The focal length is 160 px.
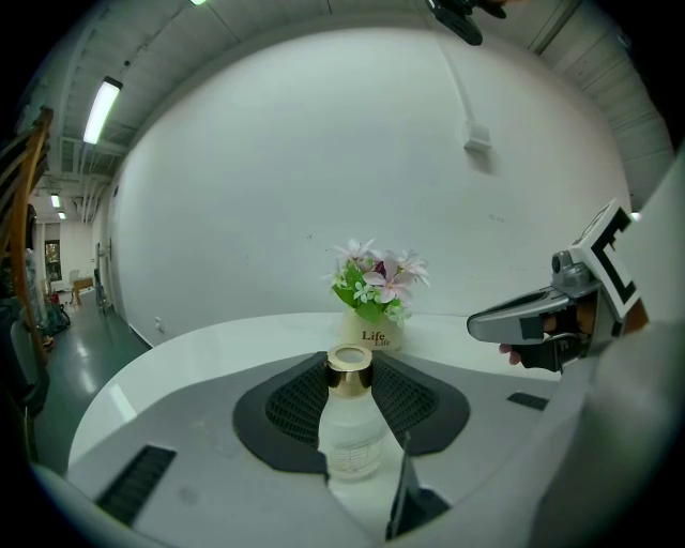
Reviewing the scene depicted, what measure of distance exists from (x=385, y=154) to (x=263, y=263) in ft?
1.680

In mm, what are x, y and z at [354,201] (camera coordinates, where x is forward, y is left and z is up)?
(436, -28, 205)

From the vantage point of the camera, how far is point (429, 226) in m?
0.411

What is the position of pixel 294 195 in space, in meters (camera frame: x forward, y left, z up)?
(0.460, 0.155, 0.243)

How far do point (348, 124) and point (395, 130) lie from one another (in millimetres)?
148

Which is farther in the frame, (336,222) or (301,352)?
(336,222)

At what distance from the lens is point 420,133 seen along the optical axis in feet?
1.228

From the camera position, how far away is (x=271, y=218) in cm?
48.2

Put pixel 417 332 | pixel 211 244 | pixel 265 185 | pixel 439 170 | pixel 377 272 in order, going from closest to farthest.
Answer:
pixel 377 272, pixel 417 332, pixel 439 170, pixel 265 185, pixel 211 244

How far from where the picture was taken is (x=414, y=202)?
1.344 feet

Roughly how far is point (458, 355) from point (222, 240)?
792 millimetres

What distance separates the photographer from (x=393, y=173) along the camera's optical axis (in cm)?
40.7

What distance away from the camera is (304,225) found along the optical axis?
0.467m

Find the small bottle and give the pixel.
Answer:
(349, 428)

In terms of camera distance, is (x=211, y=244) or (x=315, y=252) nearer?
(x=315, y=252)

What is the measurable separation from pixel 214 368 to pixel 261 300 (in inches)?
14.33

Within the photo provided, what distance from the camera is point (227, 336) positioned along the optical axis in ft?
0.863

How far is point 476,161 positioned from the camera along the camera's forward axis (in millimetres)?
356
